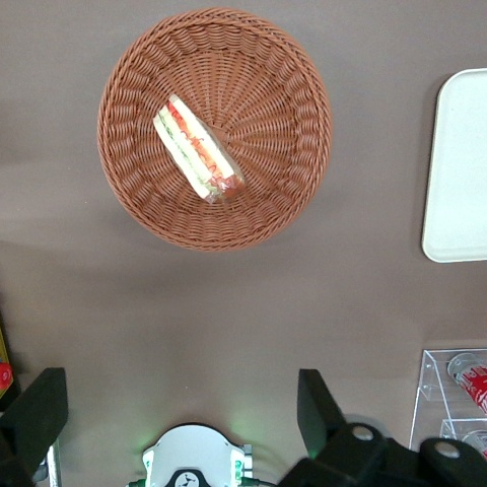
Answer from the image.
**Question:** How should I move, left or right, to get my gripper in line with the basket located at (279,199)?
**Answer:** Right

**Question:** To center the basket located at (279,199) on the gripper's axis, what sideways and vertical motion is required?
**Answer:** 10.3 cm right / 5.6 cm up

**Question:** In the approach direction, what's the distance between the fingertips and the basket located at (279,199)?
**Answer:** 38.9 cm

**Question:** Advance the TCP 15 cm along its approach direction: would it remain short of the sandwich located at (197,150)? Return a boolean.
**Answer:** True

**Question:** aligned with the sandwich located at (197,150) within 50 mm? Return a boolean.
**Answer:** False

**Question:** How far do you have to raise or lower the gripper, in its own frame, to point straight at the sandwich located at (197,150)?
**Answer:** 11.5 cm up

